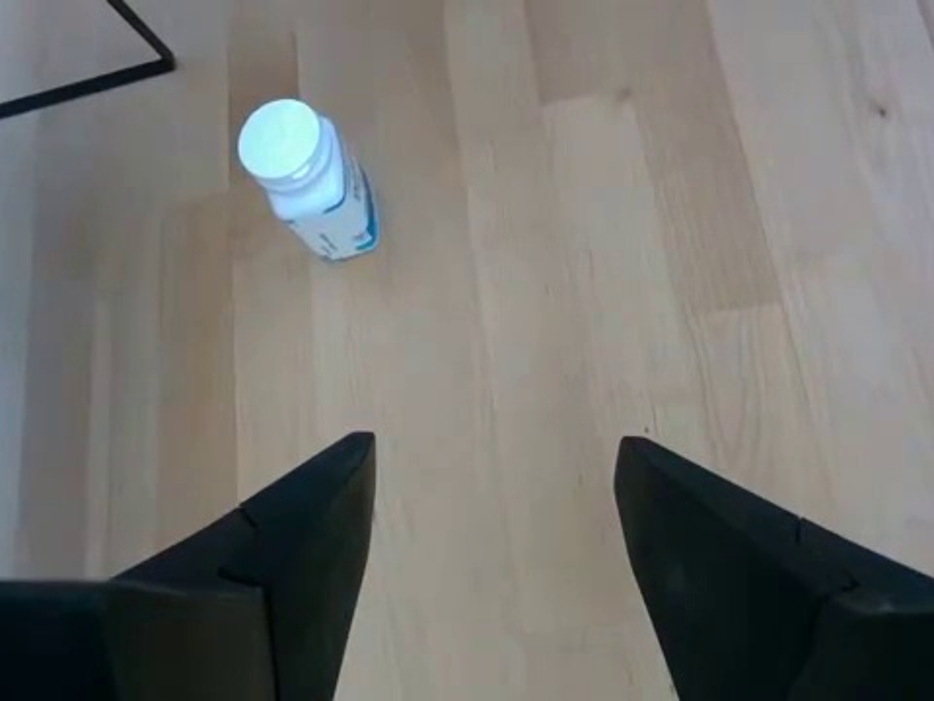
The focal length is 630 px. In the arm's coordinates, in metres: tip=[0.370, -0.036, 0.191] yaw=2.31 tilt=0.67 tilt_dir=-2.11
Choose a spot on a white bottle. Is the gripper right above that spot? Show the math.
White bottle: at (308, 180)
Spot straight below the gripper: (559, 516)
Error right in the image ~ -0.097 m
Error up in the image ~ 0.140 m
Image right, in the arm's axes = (cos(yaw), sin(yaw)) = (cos(2.31), sin(2.31)) = (-0.674, 0.739)
Image up, in the arm's axes = (-sin(yaw), cos(yaw)) = (-0.739, -0.674)
Move = error right * image right + error up * image up = -0.097 * (-0.674, 0.739) + 0.140 * (-0.739, -0.674) = (-0.038, -0.166) m
Target = tip + move = (0.370, -0.036) + (-0.038, -0.166) = (0.332, -0.202) m
Length of the move = sqrt((-0.038)**2 + (-0.166)**2) = 0.170 m
Lined up (within 0.02 m)? 0.170 >= 0.02, so no
